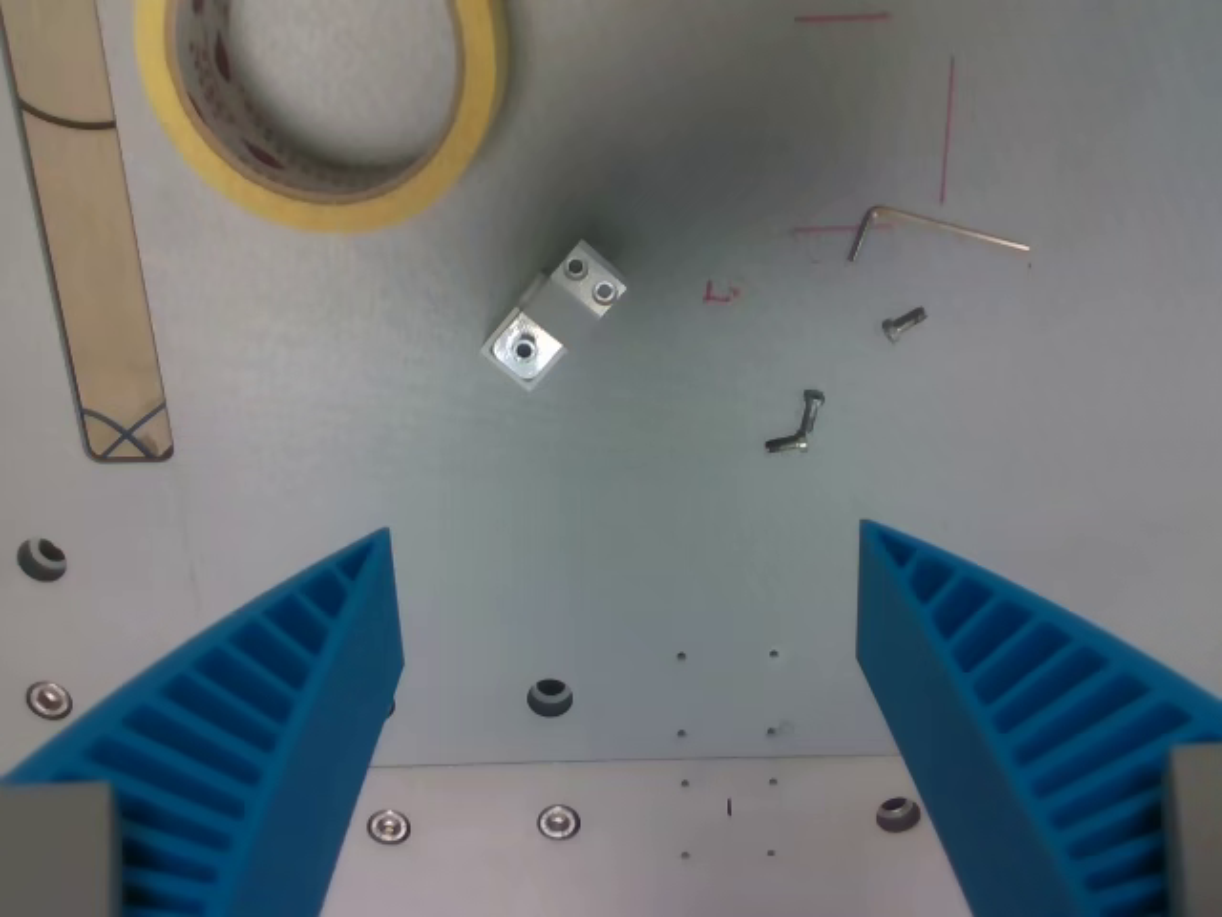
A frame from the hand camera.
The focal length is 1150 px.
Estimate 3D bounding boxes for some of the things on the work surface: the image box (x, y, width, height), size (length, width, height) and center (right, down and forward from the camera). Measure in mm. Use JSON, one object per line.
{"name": "silver metal bracket", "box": [483, 241, 143, 151], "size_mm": [51, 24, 31], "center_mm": [-19, -49, 381]}

